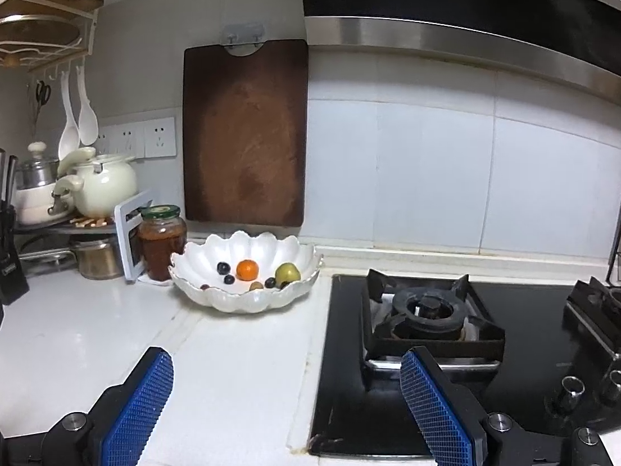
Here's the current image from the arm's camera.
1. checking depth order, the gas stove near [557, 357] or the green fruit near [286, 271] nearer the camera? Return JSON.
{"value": "gas stove"}
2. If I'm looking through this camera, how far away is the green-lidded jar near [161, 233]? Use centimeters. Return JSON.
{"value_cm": 64.8}
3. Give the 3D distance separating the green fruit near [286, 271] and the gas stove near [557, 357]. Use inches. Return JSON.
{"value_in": 19.6}
